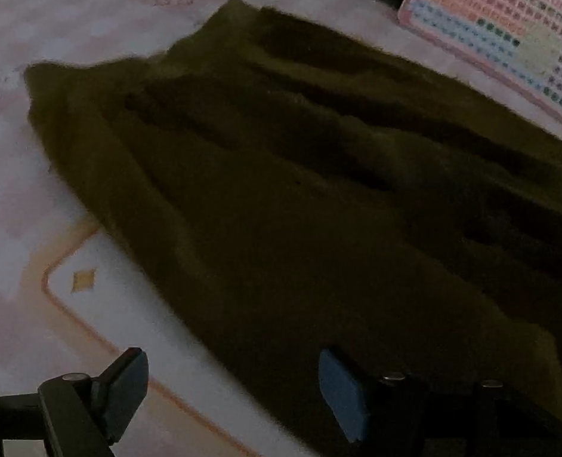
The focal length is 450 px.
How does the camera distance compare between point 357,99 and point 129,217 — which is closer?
point 129,217

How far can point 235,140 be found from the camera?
0.257 metres

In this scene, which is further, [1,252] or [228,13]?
[228,13]

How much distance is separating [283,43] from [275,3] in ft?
0.487

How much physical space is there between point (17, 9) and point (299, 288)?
406mm

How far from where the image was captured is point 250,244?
217 mm

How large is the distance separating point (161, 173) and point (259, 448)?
0.145 meters

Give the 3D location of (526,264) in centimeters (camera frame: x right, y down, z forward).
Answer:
(16.3, 2.2, 26.3)

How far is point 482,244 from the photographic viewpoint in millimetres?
264

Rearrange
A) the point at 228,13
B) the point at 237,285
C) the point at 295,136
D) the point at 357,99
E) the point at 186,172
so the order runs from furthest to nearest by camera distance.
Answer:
the point at 228,13 → the point at 357,99 → the point at 295,136 → the point at 186,172 → the point at 237,285

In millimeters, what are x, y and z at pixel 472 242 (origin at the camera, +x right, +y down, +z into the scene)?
(120, 8, 262)

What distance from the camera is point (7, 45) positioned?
12.53 inches

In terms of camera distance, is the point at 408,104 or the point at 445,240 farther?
the point at 408,104

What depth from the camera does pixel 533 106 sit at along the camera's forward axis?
0.460 m

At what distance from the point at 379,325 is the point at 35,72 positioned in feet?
0.819

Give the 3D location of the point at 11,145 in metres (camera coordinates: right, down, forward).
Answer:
(-0.173, -0.056, 0.249)

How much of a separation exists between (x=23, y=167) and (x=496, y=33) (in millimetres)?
510

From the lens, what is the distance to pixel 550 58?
0.441 metres

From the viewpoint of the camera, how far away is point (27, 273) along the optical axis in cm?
20.0

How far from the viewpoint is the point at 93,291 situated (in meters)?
0.204

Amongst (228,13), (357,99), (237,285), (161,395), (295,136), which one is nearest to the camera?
(161,395)

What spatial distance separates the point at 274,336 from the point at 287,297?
20 mm

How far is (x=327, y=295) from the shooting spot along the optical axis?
0.210 meters
